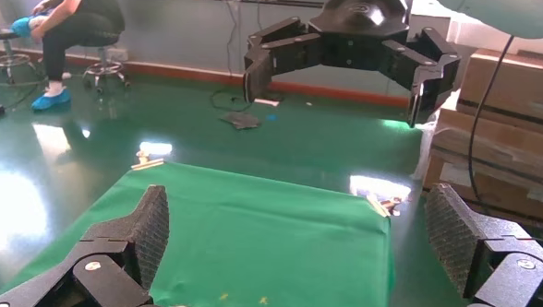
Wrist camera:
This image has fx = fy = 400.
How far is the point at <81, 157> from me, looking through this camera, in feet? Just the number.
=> 9.2
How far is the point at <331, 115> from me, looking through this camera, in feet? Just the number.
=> 11.3
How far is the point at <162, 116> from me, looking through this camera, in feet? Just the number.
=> 11.2
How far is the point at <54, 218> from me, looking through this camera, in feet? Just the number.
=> 7.3
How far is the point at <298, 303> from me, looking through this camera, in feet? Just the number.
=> 2.1
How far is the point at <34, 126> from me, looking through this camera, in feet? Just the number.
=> 10.5
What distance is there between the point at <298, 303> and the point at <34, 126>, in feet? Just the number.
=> 10.6
